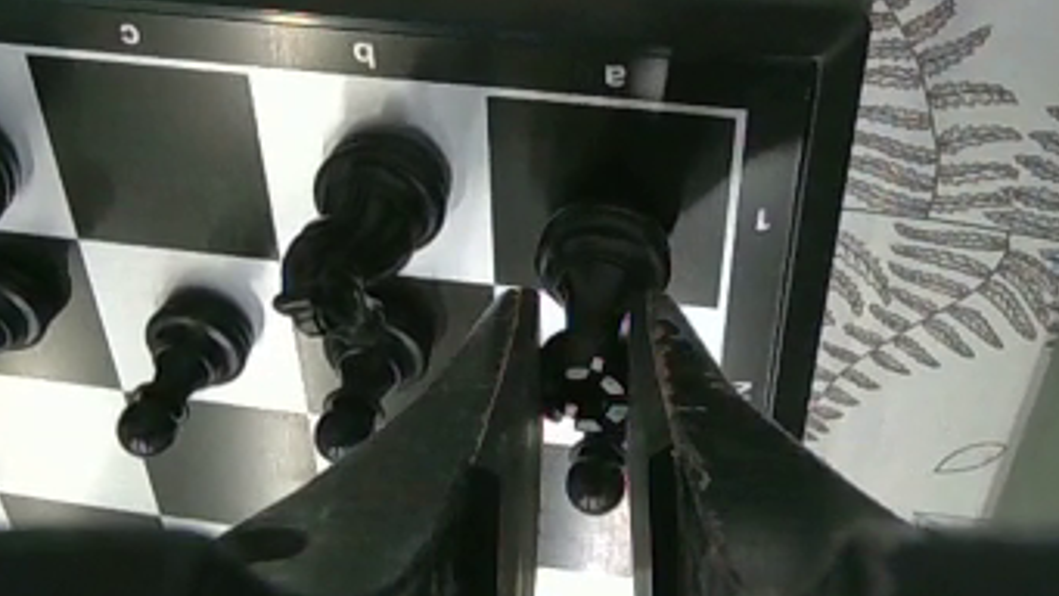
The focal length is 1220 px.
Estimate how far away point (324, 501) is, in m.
0.085
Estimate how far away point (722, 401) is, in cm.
10.6
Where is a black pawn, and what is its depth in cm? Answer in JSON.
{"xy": [197, 336], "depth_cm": 18.0}
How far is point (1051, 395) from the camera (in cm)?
18.2
